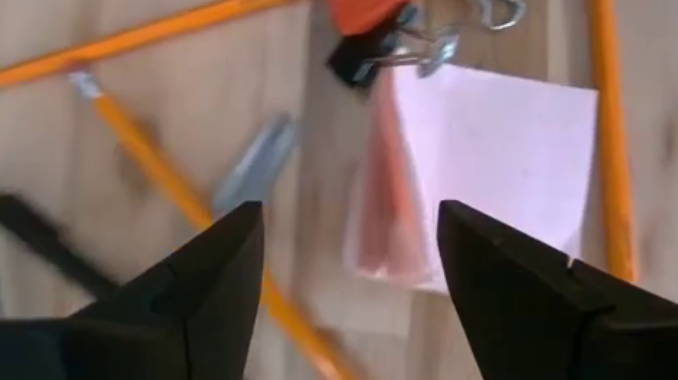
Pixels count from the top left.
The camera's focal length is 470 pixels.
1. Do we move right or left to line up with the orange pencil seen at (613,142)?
Right.
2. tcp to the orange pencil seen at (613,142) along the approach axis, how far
5.3 cm from the fingertips.
